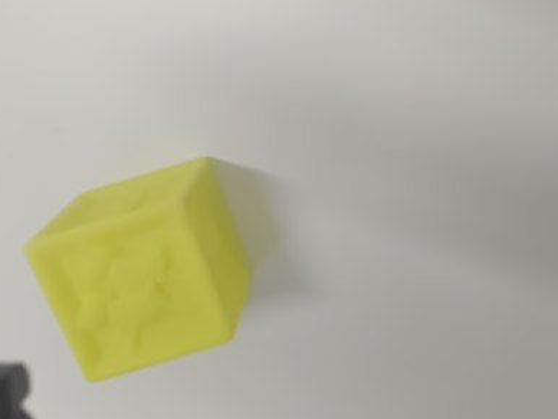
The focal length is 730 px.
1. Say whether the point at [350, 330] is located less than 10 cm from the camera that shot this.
no
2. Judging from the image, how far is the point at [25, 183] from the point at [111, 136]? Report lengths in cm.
4.0 cm
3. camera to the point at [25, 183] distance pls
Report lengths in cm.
29.4 cm
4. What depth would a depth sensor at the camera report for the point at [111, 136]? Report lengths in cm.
28.4 cm
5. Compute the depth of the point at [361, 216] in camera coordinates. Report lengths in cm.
28.8 cm
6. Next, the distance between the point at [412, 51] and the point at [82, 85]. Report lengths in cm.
12.4 cm
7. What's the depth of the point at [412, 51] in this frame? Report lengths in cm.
26.5 cm
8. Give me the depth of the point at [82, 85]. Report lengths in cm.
27.9 cm
